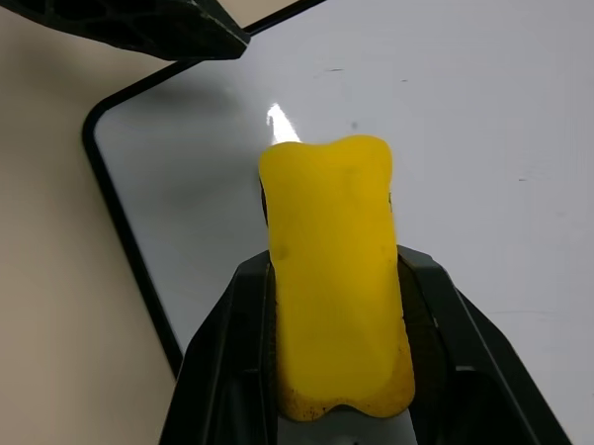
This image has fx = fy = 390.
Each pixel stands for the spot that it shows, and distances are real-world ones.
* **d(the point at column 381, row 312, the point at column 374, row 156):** 4cm
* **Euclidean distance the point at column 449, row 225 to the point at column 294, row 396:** 7cm
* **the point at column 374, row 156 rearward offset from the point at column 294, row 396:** 2cm
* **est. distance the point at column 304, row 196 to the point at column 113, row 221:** 6cm
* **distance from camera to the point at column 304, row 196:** 9cm
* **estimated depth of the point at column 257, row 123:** 12cm
